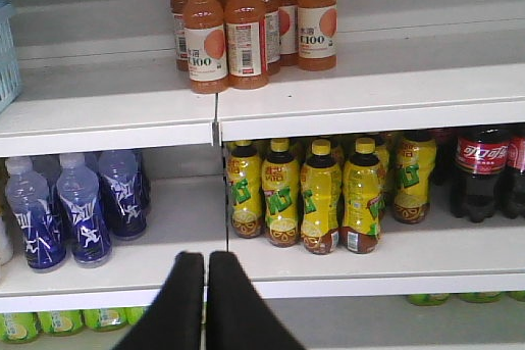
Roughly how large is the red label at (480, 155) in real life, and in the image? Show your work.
Actual span ≈ 5.7 cm
Opposite edges: (479, 174), (482, 142)
Apparent span = √((482 − 479)² + (174 − 142)²) = 32 px
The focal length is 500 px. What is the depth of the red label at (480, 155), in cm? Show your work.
Depth = focal length × actual span ÷ apparent span = 500 × 5.7 ÷ 32 = 89.1 cm
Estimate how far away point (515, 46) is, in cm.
86.6
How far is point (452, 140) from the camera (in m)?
0.928
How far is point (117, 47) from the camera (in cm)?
102.0
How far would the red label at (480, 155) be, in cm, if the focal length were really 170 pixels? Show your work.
Depth = focal length × actual span ÷ apparent span = 170 × 5.7 ÷ 32 = 30.3 cm
